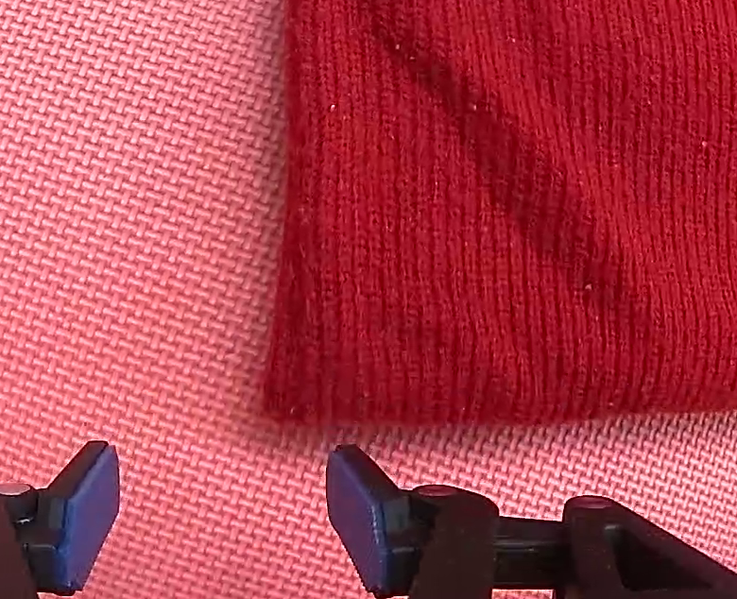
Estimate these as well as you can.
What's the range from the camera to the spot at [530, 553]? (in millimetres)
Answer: 96 mm.
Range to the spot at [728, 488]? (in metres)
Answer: 0.255 m.
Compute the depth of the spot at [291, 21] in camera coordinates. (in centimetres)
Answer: 20.6 cm.
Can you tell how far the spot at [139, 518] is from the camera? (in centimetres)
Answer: 21.1 cm.
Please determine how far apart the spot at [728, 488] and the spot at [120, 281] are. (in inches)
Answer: 9.5 in.
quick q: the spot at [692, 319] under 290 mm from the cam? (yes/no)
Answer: Yes.
